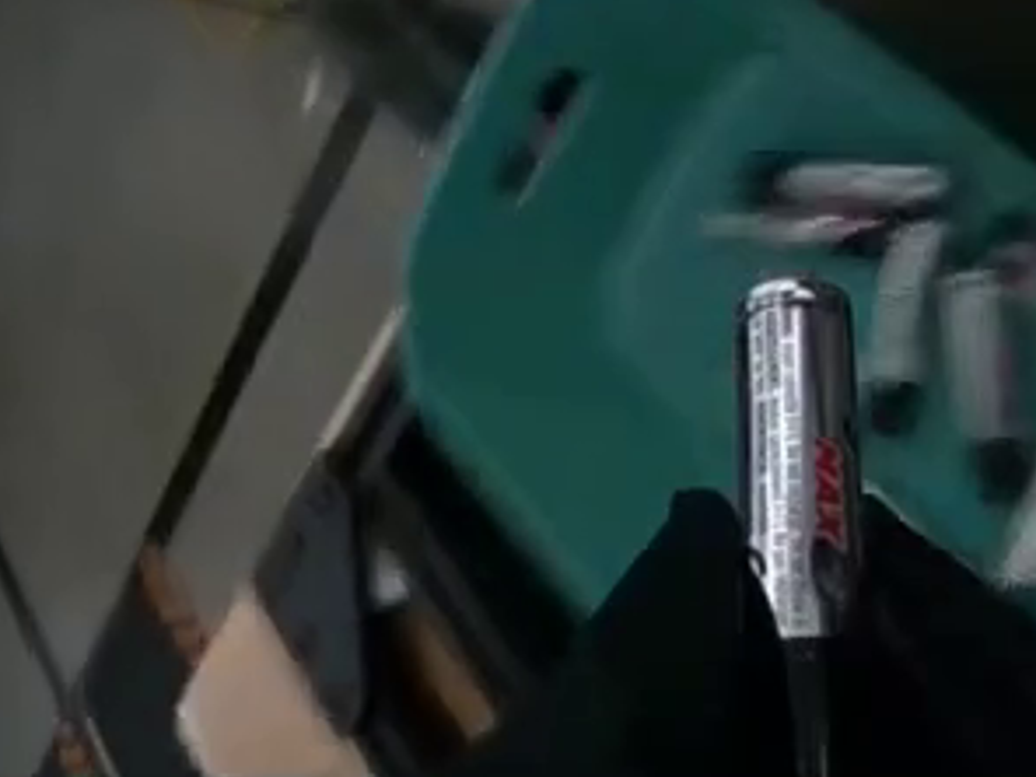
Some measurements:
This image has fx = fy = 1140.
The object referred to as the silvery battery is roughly 3 centimetres long.
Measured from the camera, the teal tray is 26 centimetres away.
